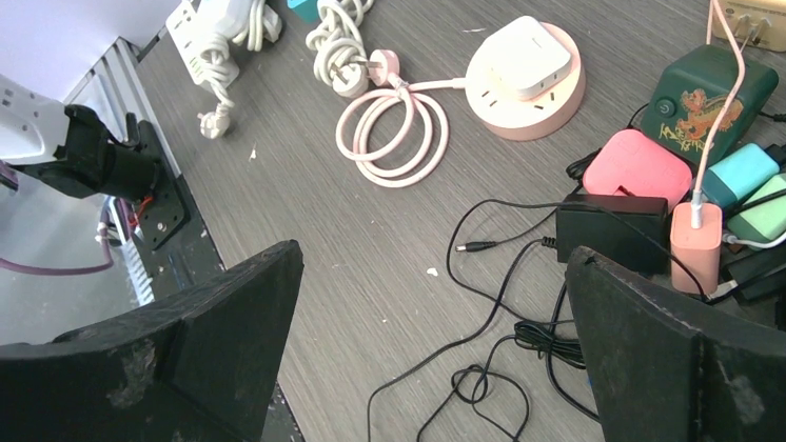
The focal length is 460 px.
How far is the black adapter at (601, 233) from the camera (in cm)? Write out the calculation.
Physical span: about 7.2 cm
Opposite edges: (557, 232), (668, 236)
Apparent span = sqrt((668 - 557)^2 + (236 - 232)^2) = 111 px
Distance from the camera = focal length * physical span / apparent span = 460 * 7.2 / 111 = 29.8 cm
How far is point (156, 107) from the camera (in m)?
0.650
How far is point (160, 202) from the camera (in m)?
0.572
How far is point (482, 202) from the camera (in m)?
0.399
